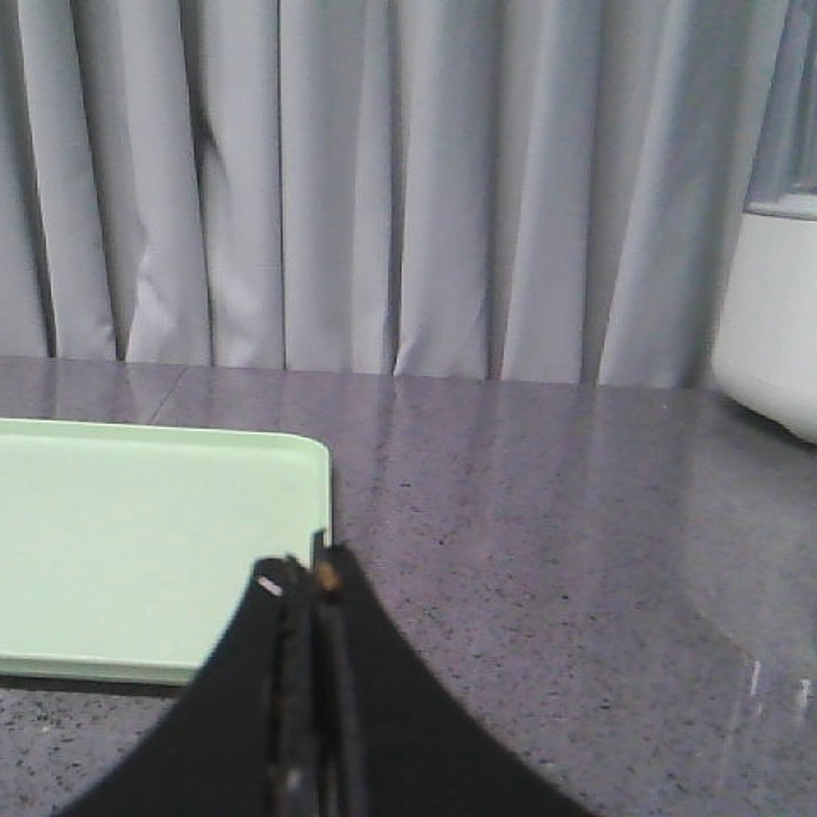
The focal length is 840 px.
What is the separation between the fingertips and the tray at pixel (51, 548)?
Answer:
Estimated at 30.7 centimeters.
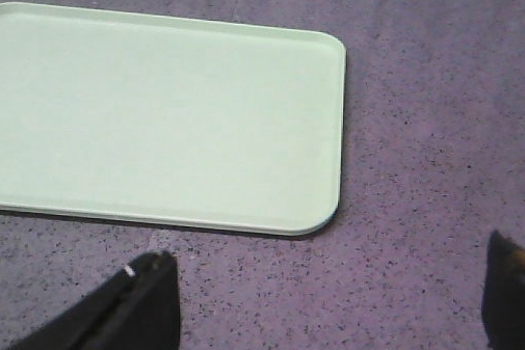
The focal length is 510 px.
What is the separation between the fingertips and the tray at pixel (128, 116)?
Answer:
Estimated at 36.0 centimeters.
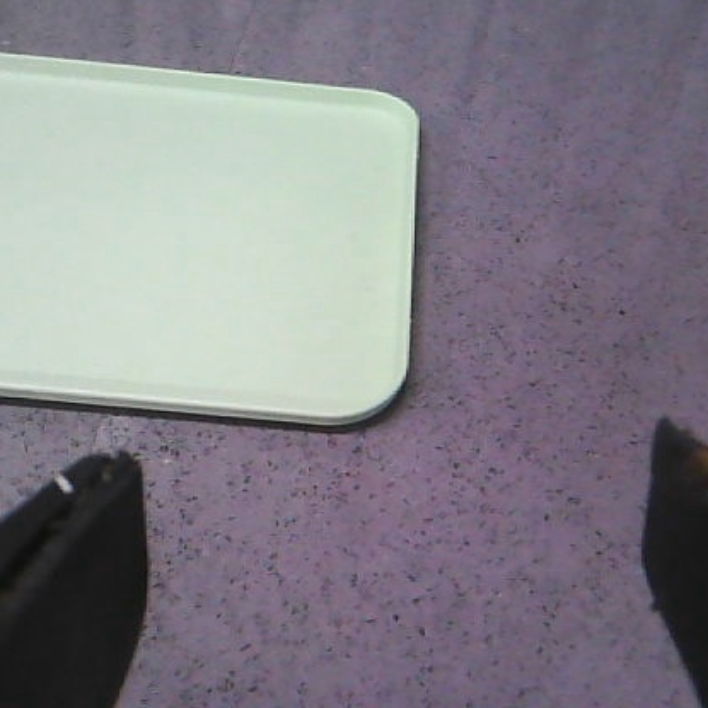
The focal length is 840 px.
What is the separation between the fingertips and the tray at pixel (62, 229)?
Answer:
Estimated at 36.1 centimeters.
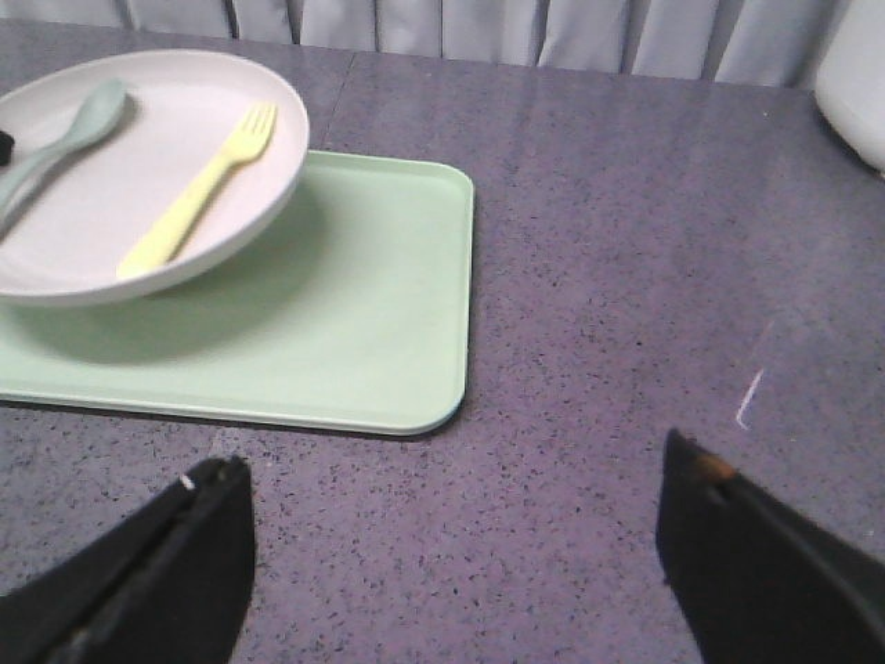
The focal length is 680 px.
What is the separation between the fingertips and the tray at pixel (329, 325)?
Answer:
Estimated at 30.1 centimeters.
